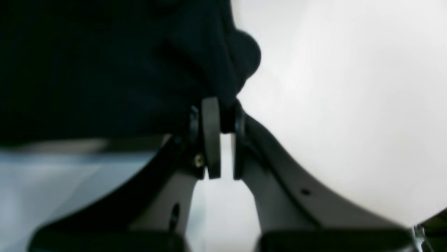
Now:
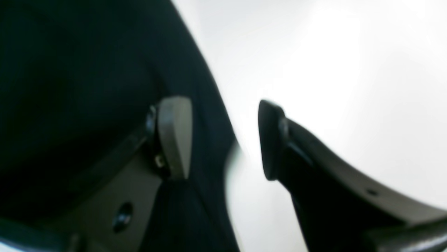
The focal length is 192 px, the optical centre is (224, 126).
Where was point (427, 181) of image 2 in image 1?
[413, 132]
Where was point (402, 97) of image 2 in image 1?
[407, 38]
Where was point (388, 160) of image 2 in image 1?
[380, 104]
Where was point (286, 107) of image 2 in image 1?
[280, 27]
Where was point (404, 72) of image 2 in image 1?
[415, 11]
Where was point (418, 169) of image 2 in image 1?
[407, 119]
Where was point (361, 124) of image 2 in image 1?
[360, 62]
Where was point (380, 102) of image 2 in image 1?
[384, 39]
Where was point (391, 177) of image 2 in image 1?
[379, 123]
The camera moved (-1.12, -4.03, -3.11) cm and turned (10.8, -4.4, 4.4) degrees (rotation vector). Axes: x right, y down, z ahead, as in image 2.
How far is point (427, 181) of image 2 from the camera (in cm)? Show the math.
In image 1: (413, 132)
Lens distortion: too large to triangulate
Estimated depth ≈ 23.8 cm
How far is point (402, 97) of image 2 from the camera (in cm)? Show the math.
In image 1: (407, 38)
Lens distortion: small
Without the rotation = (407, 38) rotated by (-10.8, 4.4, -4.4) degrees = (416, 60)
Shift in y = 60 − 97 = -37 px
Pixels from centre = 60 − 126 = -66 px
Depth = (focal length × move down − pixels from centre × move ahead) / shift = (192 × (-4.03) − (-66) × (-3.11)) / (-37) = (-773.76 − 205.26) / (-37) = -979.02 / (-37) = 26.5 cm
